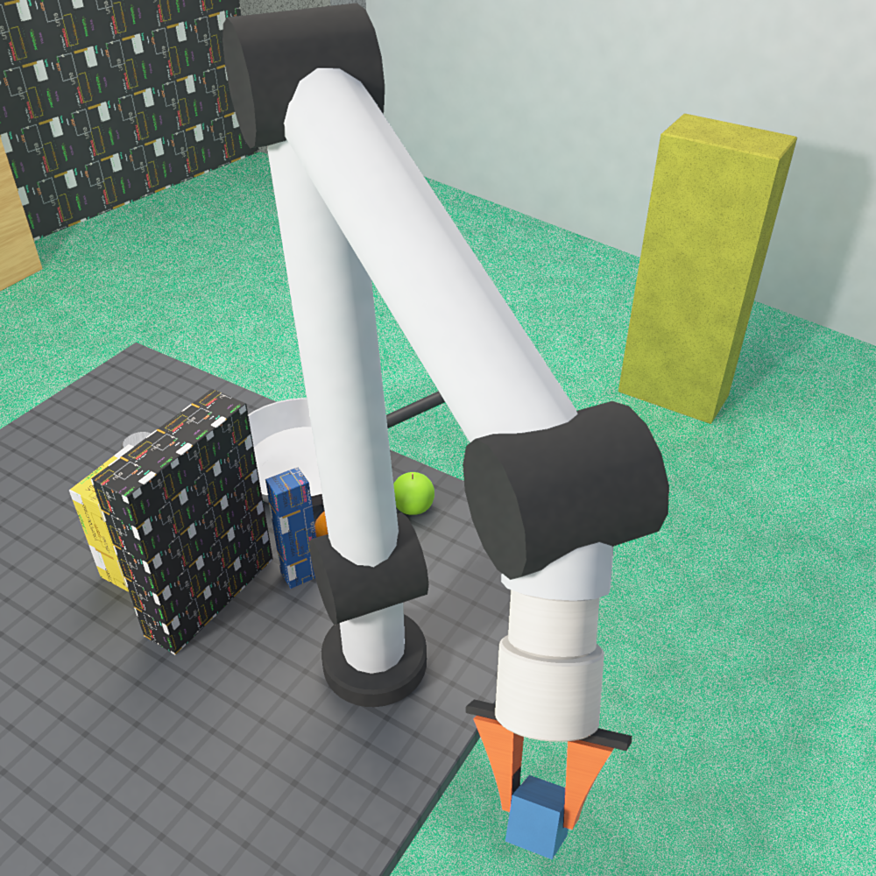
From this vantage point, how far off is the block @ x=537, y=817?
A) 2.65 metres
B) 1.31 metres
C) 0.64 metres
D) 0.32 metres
C
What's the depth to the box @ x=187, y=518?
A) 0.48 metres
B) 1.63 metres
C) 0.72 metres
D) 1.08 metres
D
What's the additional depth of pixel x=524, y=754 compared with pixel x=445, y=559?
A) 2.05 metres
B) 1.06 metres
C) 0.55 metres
C
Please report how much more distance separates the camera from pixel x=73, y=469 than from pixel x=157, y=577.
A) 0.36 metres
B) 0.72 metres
A
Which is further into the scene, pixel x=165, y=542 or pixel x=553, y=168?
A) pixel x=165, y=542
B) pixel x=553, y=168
B
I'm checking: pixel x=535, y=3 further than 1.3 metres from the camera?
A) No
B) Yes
B
